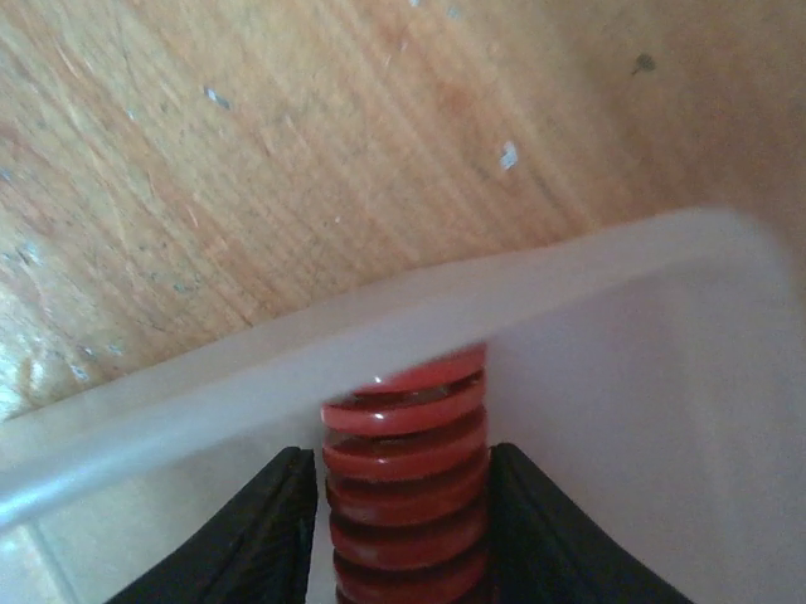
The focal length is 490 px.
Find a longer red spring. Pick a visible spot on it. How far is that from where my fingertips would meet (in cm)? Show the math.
Where the fingertips would meet: at (403, 468), depth ≈ 9.6 cm
Longer red spring: at (404, 452), depth ≈ 7.7 cm
Ahead = object depth − fingertip depth = 7.7 − 9.6 = -1.9 cm
Right of the fingertips ≈ 0.0 cm
Down from the fingertips ≈ -0.9 cm
Distance = √(ahead² + right² + down²) = √((-1.9)² + 0.0² + (-0.9)²) = 2.1 cm
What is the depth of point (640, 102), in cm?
11.0
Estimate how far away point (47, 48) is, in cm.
8.5
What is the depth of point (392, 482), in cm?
7.9
